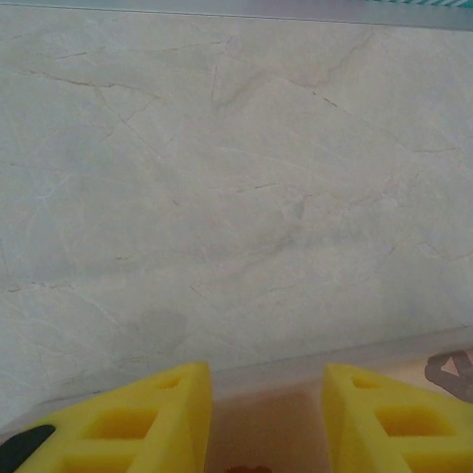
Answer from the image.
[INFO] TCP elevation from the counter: 4 in.
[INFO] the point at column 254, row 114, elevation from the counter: 0 in.
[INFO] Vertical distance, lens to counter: 7 in.
